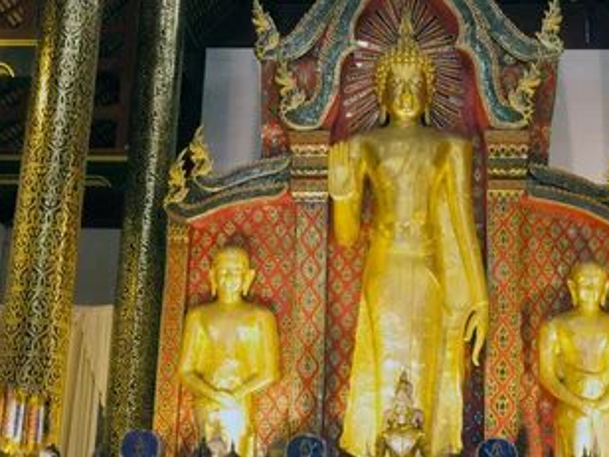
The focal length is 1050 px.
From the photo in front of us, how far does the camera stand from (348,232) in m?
10.2

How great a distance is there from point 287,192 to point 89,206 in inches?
214

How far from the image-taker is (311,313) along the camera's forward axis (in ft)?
33.1

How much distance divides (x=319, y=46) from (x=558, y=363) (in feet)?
13.0

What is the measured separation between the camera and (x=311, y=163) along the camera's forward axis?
34.3 ft

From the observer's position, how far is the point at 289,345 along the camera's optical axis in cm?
1010

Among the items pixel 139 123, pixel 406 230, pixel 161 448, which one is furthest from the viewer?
pixel 139 123

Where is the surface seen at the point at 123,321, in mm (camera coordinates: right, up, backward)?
(-1806, -935, -10737)

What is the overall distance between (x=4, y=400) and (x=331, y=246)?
3.79m

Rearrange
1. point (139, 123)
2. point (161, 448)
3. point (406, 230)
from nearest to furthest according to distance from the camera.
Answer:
1. point (161, 448)
2. point (406, 230)
3. point (139, 123)

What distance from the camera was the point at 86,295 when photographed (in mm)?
15386

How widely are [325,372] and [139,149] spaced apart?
330cm

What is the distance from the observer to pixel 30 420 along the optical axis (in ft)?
27.0

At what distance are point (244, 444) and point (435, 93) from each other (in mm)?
4039

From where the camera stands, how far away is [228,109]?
15.1 metres

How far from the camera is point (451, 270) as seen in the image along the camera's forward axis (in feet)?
31.6

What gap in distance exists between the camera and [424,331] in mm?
9410

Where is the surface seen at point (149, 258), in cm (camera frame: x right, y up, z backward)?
(-158, -31, -1096)

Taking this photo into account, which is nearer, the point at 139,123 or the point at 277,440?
the point at 277,440

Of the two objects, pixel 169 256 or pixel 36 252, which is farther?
pixel 169 256

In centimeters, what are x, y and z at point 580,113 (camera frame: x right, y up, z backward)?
(391, 163, -1461)

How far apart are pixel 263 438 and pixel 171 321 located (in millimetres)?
1496
